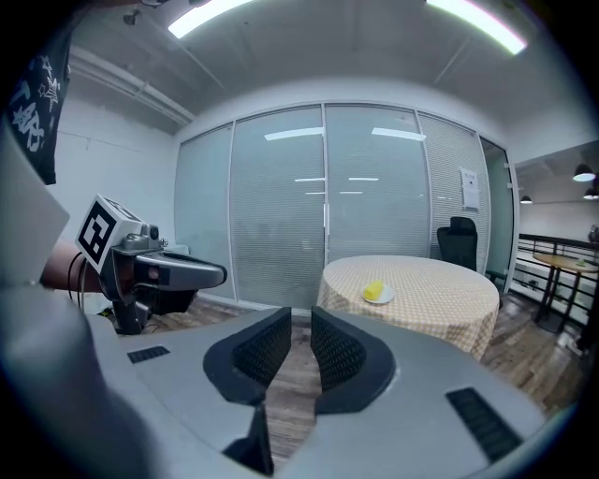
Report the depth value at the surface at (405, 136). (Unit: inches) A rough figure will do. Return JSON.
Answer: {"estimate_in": 43}
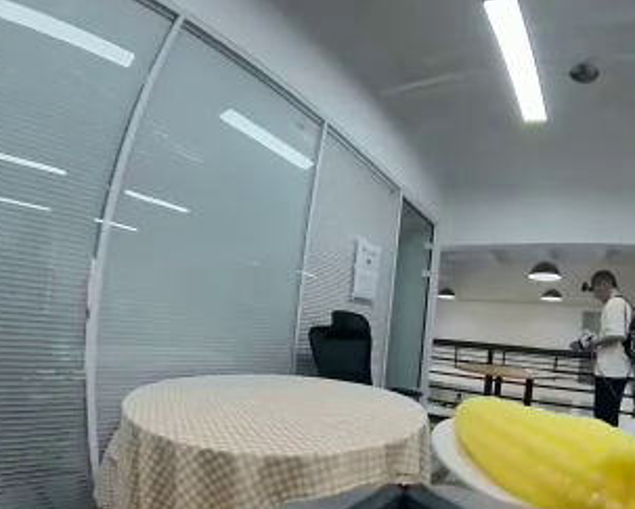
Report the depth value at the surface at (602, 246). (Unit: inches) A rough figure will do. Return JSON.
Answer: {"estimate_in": 96}
